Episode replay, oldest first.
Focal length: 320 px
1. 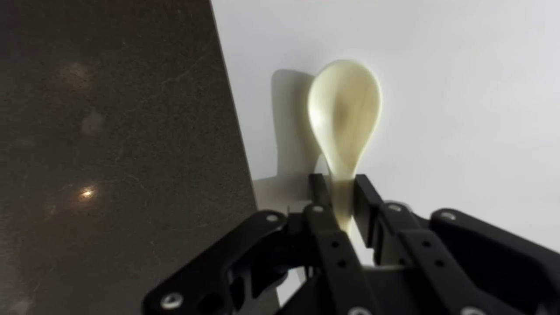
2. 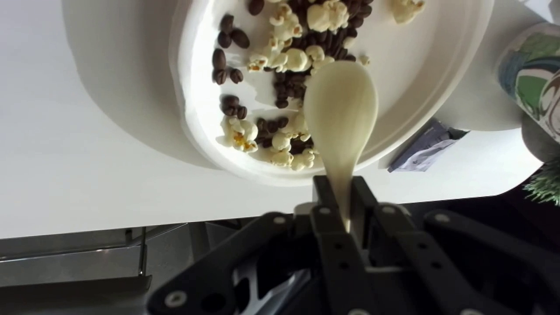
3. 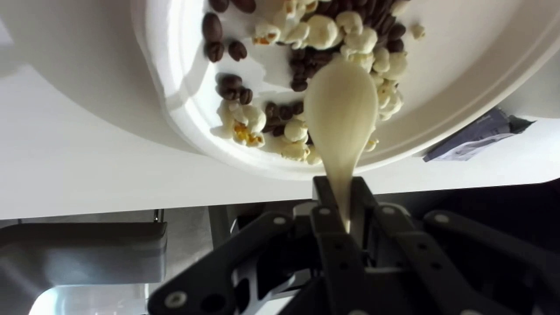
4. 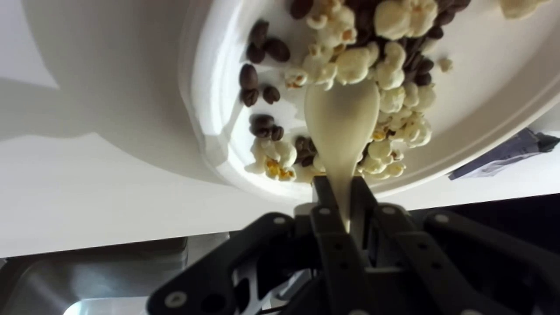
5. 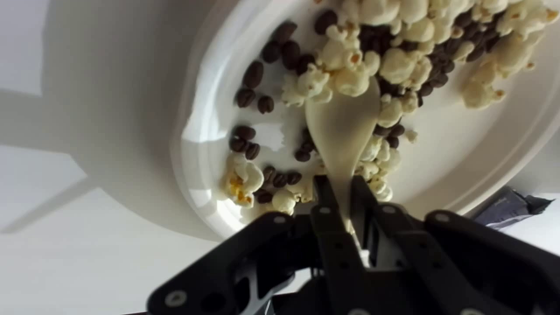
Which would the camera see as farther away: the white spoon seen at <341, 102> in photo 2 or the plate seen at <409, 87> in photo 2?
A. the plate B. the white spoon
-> A.
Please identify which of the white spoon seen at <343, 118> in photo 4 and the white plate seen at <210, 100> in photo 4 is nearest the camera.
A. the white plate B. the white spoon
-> A.
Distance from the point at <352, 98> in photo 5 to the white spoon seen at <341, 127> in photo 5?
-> 0.014 m.
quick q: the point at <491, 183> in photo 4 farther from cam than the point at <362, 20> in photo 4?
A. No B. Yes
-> B.
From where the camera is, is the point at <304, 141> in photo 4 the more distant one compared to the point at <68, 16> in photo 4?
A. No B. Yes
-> B.
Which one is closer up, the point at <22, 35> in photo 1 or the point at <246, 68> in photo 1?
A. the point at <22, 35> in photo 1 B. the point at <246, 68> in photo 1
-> B.
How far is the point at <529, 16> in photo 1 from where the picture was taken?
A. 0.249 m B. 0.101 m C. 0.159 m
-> C.
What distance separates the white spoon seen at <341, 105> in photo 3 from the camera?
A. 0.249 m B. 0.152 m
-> B.
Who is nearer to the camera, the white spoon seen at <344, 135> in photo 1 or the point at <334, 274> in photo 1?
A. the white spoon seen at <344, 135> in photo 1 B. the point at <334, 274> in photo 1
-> B.
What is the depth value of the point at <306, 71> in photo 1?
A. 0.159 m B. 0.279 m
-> A.
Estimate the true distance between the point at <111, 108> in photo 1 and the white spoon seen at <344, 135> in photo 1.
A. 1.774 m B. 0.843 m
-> B.
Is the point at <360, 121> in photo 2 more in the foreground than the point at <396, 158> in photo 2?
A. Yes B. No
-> A.
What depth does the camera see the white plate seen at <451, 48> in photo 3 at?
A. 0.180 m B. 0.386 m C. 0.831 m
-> A.
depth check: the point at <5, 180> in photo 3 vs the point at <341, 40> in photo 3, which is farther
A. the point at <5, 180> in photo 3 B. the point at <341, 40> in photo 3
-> A.
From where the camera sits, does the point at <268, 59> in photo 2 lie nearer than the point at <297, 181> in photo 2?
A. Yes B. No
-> A.
